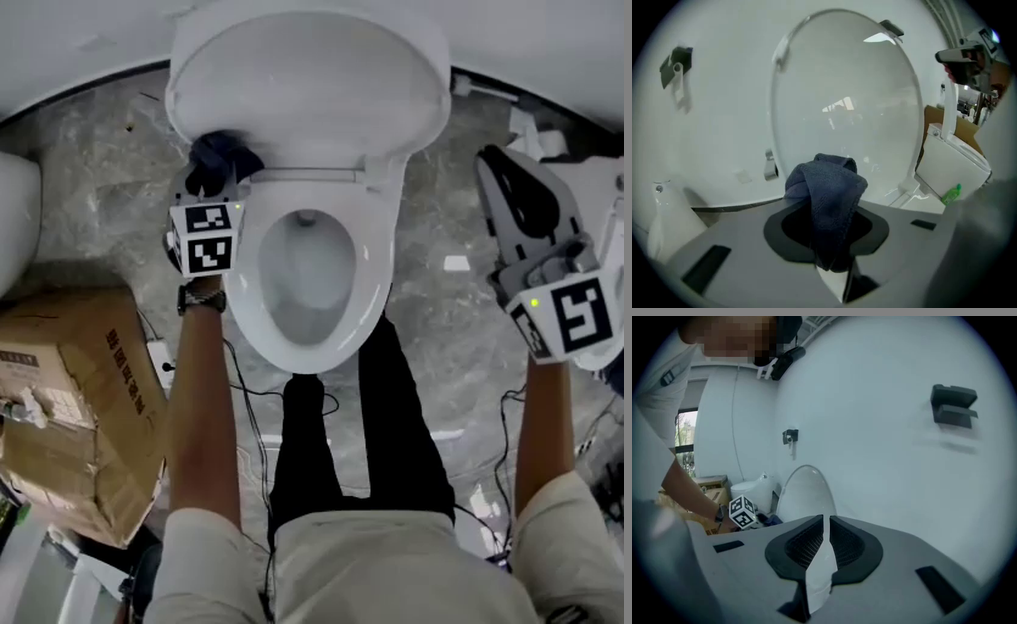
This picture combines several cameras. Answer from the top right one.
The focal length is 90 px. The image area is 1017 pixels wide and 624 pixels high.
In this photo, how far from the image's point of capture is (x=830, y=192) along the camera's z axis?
2.93 inches

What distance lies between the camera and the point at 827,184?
79 mm

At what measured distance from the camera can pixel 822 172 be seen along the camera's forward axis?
8.7 cm

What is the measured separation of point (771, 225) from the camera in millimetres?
50

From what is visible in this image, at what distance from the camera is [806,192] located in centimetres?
8.5

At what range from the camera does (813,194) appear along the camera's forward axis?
0.256 ft

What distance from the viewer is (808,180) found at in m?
0.087

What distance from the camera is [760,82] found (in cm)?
23.3

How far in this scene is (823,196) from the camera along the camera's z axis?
0.074 m
